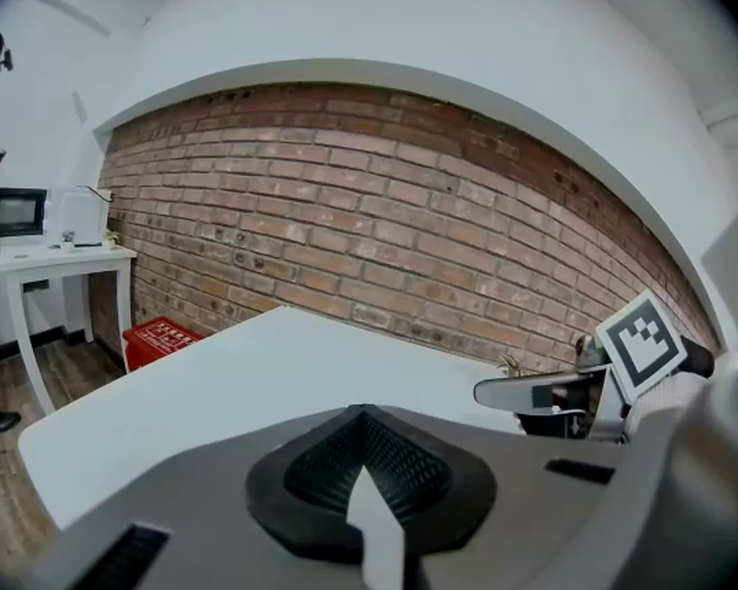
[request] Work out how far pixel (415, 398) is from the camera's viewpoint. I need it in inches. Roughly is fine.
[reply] 13 in
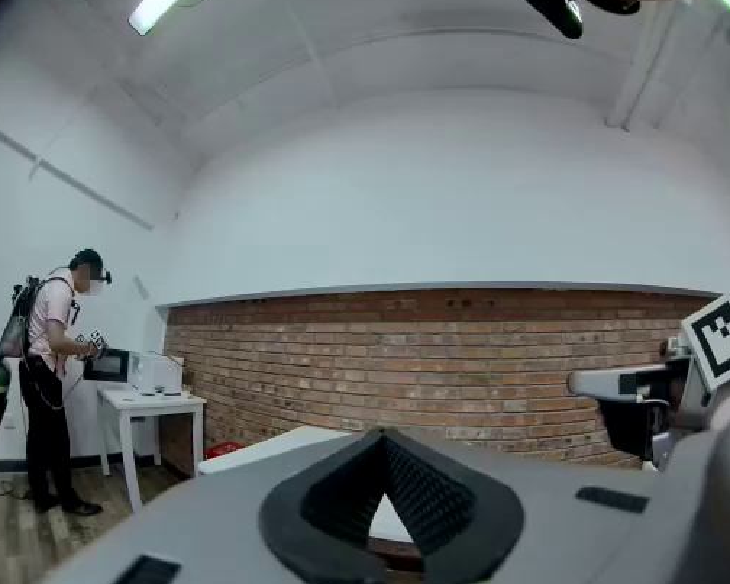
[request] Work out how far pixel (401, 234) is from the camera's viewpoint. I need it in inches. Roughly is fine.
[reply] 39 in
